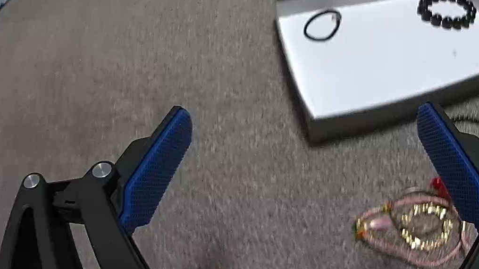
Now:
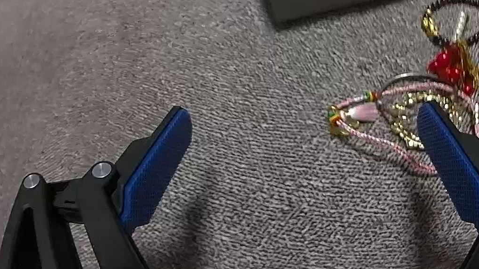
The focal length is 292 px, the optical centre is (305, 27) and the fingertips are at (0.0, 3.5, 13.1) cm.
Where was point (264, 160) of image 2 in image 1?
[305, 257]
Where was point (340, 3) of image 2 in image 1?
[365, 127]
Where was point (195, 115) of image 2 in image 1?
[246, 219]
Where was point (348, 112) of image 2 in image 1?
[368, 221]
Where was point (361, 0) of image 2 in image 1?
[382, 123]
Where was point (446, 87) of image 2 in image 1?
[443, 201]
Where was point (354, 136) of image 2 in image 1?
[373, 240]
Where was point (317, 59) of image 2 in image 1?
[345, 176]
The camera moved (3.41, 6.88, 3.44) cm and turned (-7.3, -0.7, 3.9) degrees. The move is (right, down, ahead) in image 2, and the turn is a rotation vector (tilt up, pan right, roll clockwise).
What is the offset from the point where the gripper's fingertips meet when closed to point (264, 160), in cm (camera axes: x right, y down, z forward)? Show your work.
Match in image 1: (305, 257)
Lens distortion: too large to triangulate
Depth ≈ 14.0 cm
Right of the camera ≈ -2.1 cm
Down from the camera ≈ 7.0 cm
From the fingertips = (right, down, depth) - fingertips = (-2.1, 7.0, 14.0) - (0.0, 3.5, 13.1) = (-2.1, 3.5, 0.9) cm
Between the fingers? no
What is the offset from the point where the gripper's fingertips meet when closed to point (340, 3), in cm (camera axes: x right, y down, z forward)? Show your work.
Match in image 1: (365, 127)
Lens distortion: too large to triangulate
Depth ≈ 21.0 cm
Right of the camera = (x - centre x) * depth / focal length = (340 - 305) * 21.0 / 292 = 2.5 cm
Down from the camera = (y - centre y) * depth / focal length = (3 - 27) * 21.0 / 292 = -1.7 cm
From the fingertips = (right, down, depth) - fingertips = (2.5, -1.7, 21.0) - (0.0, 3.5, 13.1) = (2.5, -5.2, 7.9) cm
Between the fingers? no
